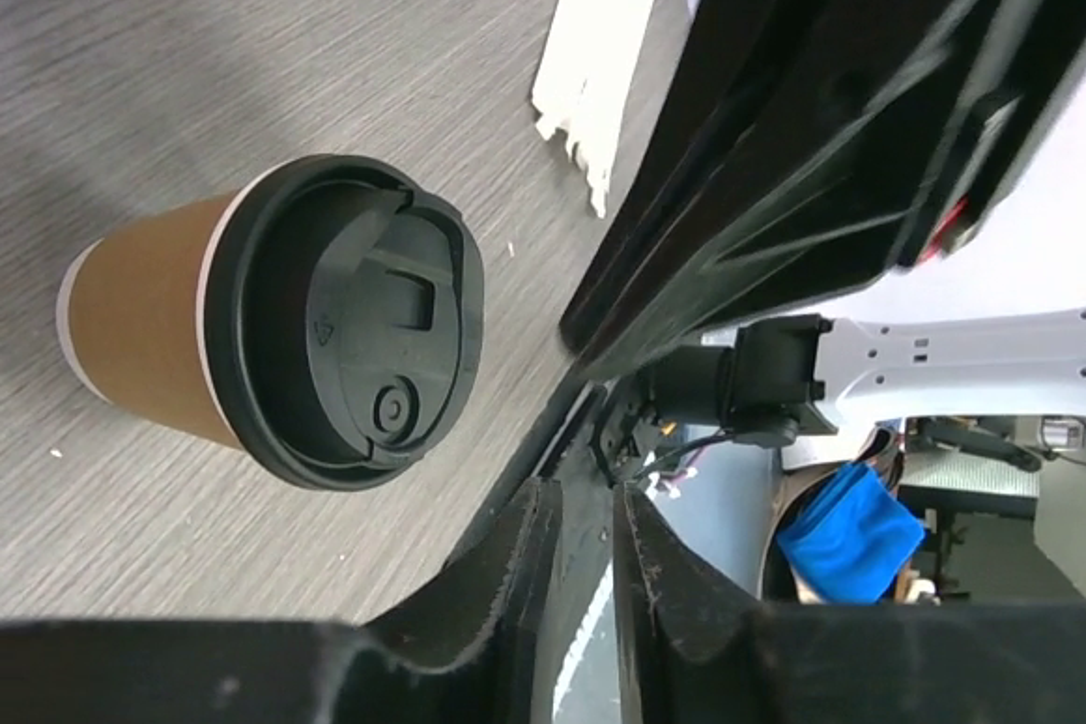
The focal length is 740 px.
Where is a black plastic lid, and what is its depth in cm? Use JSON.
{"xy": [342, 326], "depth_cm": 17.7}
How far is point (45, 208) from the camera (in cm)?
21.2
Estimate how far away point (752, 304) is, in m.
0.18
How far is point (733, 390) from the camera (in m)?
0.52
